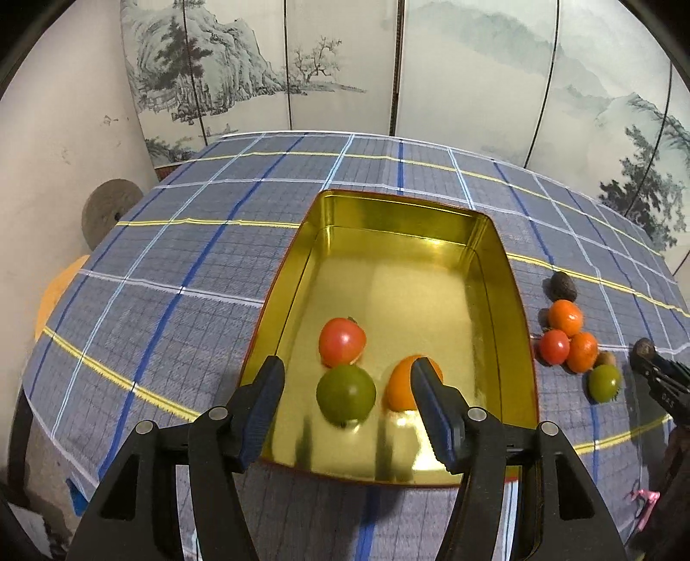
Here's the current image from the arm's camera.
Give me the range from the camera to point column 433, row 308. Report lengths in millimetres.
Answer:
Depth: 221 mm.
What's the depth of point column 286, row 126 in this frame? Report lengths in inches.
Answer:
38.5 in or so.
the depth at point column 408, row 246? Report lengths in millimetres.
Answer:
Roughly 267 mm.
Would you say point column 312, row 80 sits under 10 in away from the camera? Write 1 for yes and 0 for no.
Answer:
0
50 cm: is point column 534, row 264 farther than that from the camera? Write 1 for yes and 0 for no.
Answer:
0
